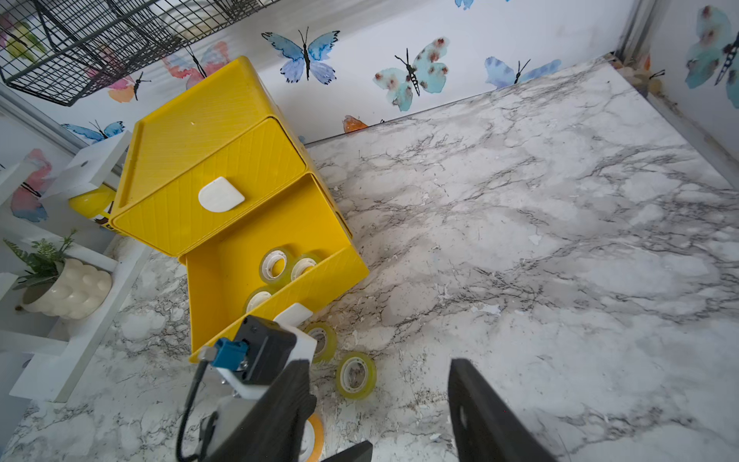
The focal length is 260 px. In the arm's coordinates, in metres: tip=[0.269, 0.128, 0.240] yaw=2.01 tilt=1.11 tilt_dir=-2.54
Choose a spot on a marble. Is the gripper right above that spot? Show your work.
Marble: at (545, 223)
Spot straight below the gripper: (440, 412)
Error right in the picture ≈ 0.164 m
Error up in the picture ≈ 0.195 m
Picture right, in the arm's axes = (cos(yaw), sin(yaw)) = (cos(2.01), sin(2.01)) = (-0.425, 0.905)
Picture up, in the arm's axes = (-sin(yaw), cos(yaw)) = (-0.905, -0.425)
Move = error right * picture right + error up * picture up = 0.164 * (-0.425, 0.905) + 0.195 * (-0.905, -0.425) = (-0.246, 0.066) m
Target = tip + move = (0.269, 0.128) + (-0.246, 0.066) = (0.023, 0.194) m
Length of the move = sqrt((-0.246)^2 + 0.066^2) = 0.255 m
Lined up (within 0.02 m)? 0.255 >= 0.02, so no
